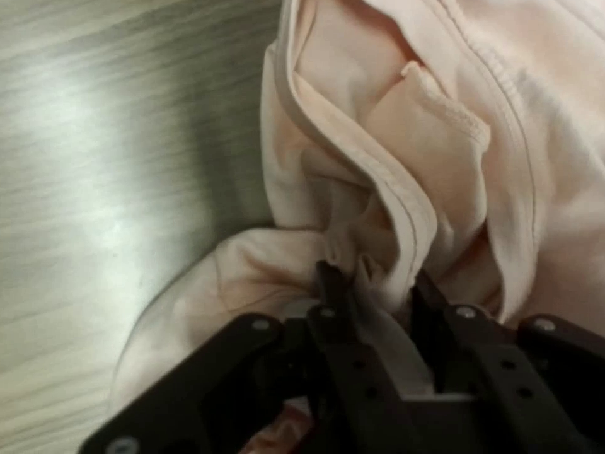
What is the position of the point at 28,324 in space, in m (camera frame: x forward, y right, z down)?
(0.165, -0.100, 0.035)

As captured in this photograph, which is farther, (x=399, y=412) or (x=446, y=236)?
(x=446, y=236)

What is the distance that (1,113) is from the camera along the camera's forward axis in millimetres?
155

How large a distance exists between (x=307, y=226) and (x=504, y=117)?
0.072 metres

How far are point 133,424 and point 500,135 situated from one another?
131mm

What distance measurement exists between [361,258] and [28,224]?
0.117 m

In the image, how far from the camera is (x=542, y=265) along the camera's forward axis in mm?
156

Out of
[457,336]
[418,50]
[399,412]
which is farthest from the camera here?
[418,50]

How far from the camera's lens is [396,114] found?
14.9 cm

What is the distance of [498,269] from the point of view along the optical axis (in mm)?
152

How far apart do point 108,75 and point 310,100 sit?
7.3 centimetres

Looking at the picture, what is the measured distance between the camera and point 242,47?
0.549 feet

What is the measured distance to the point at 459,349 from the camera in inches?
4.46

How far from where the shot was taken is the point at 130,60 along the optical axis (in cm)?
16.1

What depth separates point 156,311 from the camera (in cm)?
16.8

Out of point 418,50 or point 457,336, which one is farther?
point 418,50

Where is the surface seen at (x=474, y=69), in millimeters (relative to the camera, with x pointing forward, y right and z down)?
(147, 54, -49)
